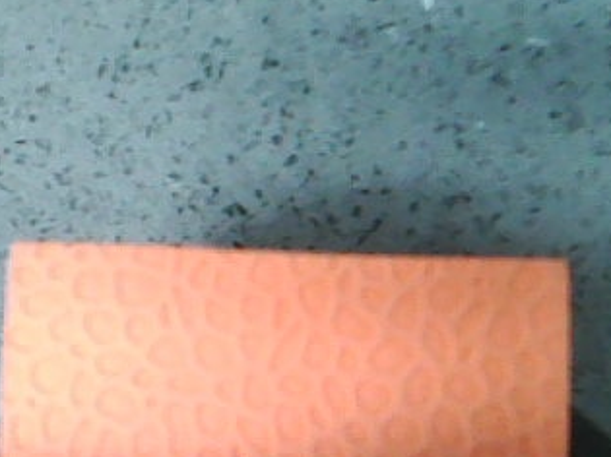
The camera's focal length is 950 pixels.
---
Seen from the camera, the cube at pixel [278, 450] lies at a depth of 89 mm.
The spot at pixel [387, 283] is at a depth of 93 mm.
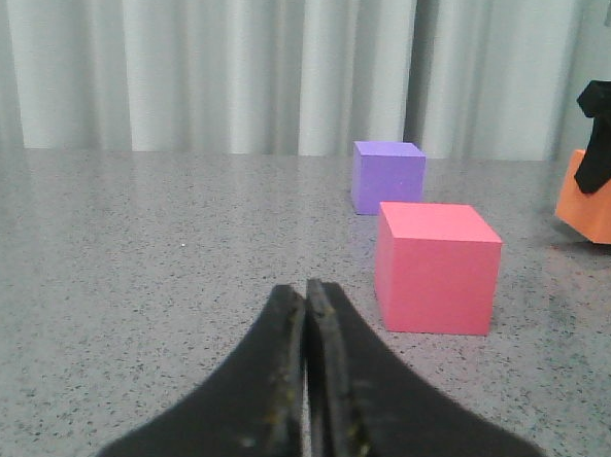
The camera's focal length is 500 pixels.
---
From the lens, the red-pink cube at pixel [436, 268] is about 287 mm away.
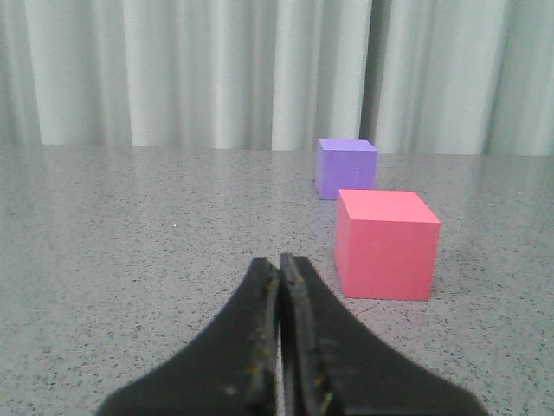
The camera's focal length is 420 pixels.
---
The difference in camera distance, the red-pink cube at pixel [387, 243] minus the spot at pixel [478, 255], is -83 mm.
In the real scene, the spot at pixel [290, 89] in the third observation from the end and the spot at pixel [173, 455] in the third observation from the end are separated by 116 mm, point to point.
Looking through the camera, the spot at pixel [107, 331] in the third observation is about 259 mm away.
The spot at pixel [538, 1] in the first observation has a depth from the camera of 195 mm.
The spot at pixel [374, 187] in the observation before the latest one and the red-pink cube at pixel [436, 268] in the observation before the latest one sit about 201 mm from each other.
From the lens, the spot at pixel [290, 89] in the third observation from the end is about 194 mm away.
